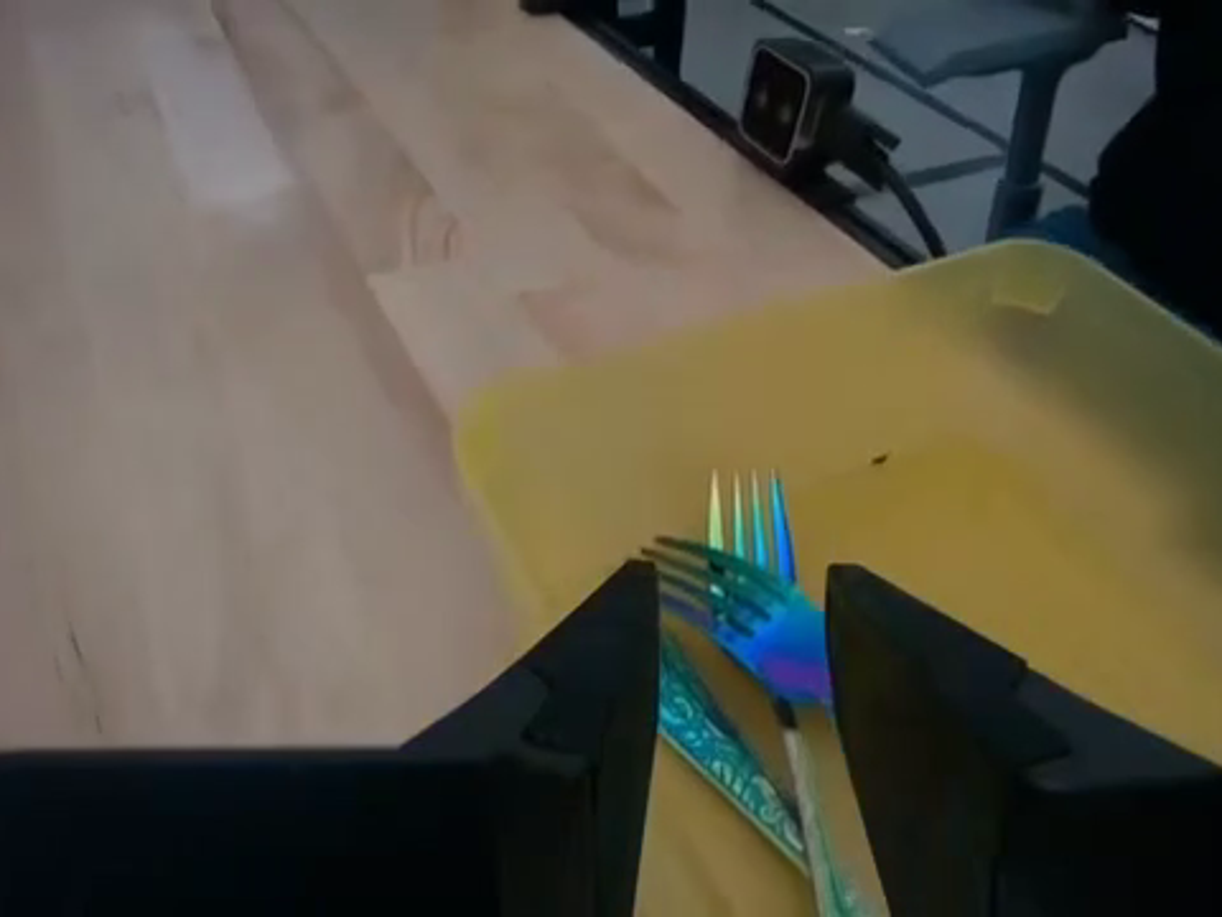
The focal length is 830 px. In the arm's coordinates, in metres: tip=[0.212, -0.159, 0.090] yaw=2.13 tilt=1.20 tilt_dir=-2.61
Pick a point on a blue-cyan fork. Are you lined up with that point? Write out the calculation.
Blue-cyan fork: at (754, 574)
Going straight down, the gripper lands at: (700, 898)
Offset right in the picture ~ 0.013 m
Offset up in the picture ~ 0.076 m
Picture right, in the arm's axes = (cos(yaw), sin(yaw)) = (cos(2.13), sin(2.13)) = (-0.531, 0.848)
Picture up, in the arm's axes = (-sin(yaw), cos(yaw)) = (-0.848, -0.531)
Move = offset right * picture right + offset up * picture up = 0.013 * (-0.531, 0.848) + 0.076 * (-0.848, -0.531) = (-0.071, -0.029) m
Goal = tip + move = (0.212, -0.159) + (-0.071, -0.029) = (0.141, -0.188) m
Distance to move = sqrt((-0.071)**2 + (-0.029)**2) = 0.077 m
Lined up (within 0.02 m)? 0.077 >= 0.02, so no
